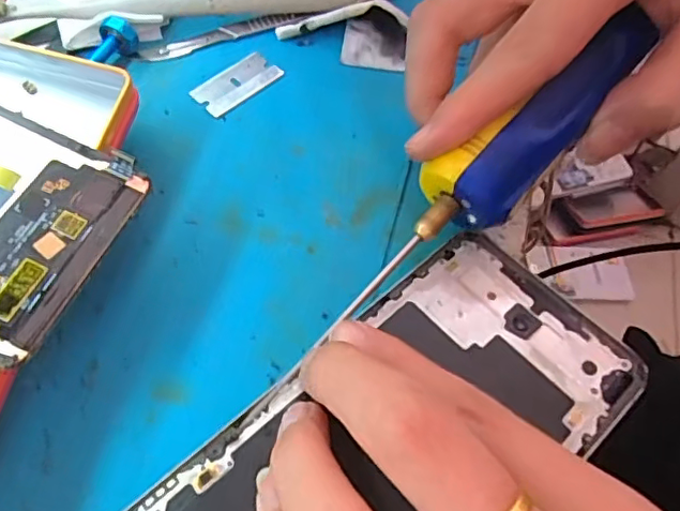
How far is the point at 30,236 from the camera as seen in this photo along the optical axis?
0.575ft

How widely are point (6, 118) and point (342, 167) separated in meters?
0.123

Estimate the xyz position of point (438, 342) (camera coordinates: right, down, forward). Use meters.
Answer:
(0.031, 0.026, 0.201)

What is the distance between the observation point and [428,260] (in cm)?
21.5

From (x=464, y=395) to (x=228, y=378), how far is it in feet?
0.239

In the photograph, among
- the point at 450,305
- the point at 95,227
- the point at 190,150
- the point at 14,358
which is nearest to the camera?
the point at 14,358

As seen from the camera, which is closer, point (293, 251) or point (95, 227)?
point (95, 227)

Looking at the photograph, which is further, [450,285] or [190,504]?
[450,285]

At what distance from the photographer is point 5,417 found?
0.183 m

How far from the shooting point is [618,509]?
15.1 cm

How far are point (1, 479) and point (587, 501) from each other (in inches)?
6.11

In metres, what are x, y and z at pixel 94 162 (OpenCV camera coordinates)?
(-0.081, -0.031, 0.190)

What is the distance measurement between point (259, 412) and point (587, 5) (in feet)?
0.530

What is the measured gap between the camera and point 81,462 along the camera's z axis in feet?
0.596

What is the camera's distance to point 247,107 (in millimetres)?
246

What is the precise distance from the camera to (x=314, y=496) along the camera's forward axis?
144 mm

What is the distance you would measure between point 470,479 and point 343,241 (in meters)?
0.104

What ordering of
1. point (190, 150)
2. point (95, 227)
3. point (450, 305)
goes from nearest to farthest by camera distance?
point (95, 227) < point (450, 305) < point (190, 150)

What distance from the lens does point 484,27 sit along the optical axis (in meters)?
0.211

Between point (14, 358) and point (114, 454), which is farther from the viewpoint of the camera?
point (114, 454)

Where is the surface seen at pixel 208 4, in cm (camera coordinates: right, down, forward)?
(-6.0, -11.4, 25.5)

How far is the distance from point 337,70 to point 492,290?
0.388 ft

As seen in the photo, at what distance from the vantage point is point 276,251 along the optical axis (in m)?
0.217
